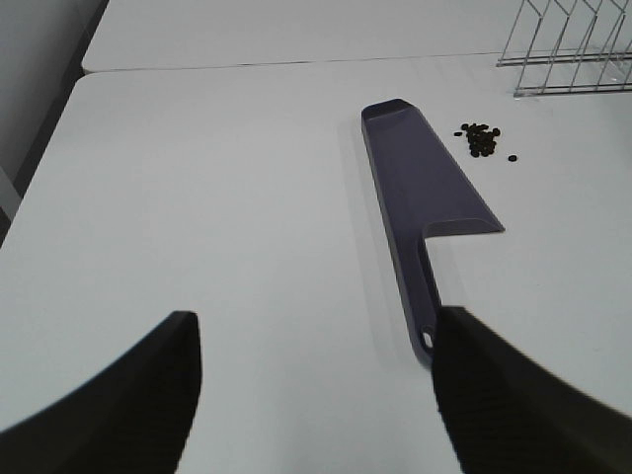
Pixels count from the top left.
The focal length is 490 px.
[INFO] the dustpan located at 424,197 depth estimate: 51 cm
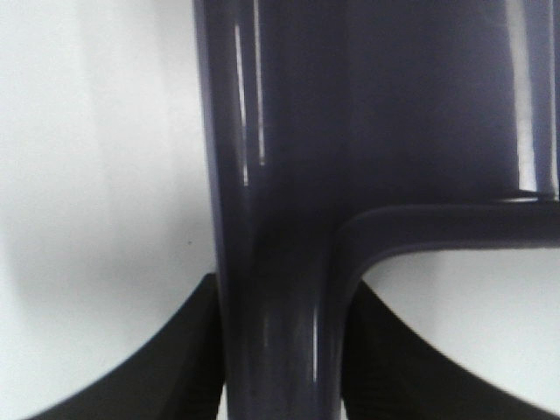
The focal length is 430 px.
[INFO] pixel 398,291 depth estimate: 13 cm
